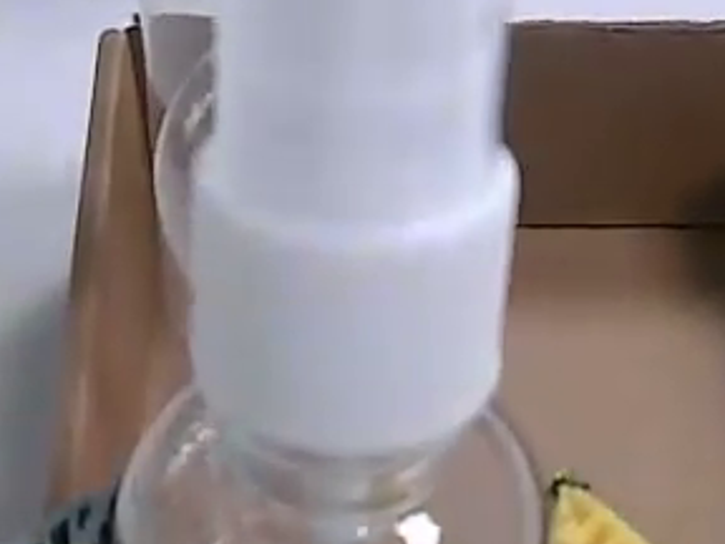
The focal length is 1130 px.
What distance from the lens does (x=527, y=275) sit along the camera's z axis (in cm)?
28.9

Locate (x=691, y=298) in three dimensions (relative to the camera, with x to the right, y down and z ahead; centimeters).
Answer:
(8.0, 0.7, 28.6)

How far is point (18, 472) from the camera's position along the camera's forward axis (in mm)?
246

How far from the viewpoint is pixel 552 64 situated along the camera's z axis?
0.267m

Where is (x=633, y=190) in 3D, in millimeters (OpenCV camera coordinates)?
(67, -20, 292)

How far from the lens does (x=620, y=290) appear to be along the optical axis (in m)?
0.287

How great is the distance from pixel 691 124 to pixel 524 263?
5.0cm

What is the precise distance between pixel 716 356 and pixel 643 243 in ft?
0.126

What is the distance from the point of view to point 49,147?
324 millimetres

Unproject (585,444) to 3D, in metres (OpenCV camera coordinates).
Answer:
(0.049, 0.038, 0.254)

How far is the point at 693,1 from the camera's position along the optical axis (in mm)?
384

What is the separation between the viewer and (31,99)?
1.112 feet

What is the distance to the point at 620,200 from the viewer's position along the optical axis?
0.294 metres

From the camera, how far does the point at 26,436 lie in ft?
0.831
